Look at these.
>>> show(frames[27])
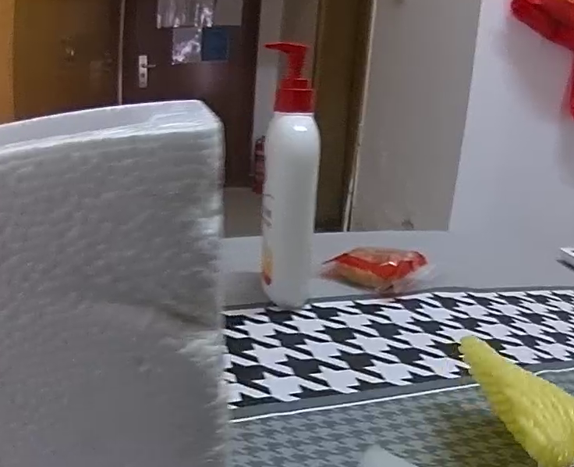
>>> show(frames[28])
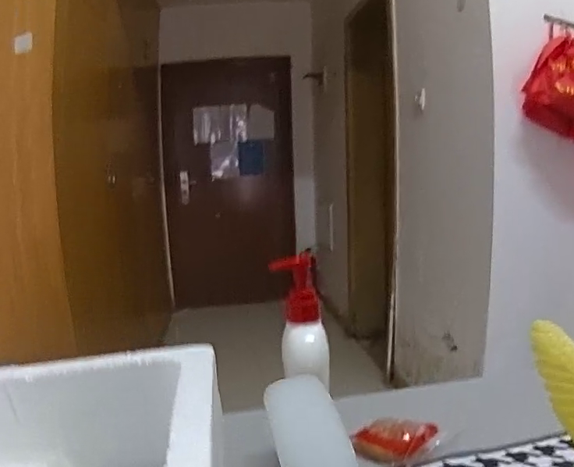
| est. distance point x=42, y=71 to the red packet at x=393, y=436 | 1350 millimeters |
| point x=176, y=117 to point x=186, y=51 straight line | 561 millimeters |
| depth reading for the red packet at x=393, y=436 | 412 millimeters |
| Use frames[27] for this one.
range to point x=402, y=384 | 276 millimeters |
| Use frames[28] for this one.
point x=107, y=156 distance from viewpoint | 1959 millimeters |
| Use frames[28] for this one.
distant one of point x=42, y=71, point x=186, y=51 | point x=186, y=51 |
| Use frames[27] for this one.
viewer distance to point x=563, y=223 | 1522 millimeters |
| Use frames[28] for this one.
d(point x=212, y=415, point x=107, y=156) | 1945 millimeters |
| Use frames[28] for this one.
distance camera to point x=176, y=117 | 3721 millimeters |
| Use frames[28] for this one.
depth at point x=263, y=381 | 2370 millimeters |
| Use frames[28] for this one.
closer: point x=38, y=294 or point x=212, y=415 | point x=212, y=415 |
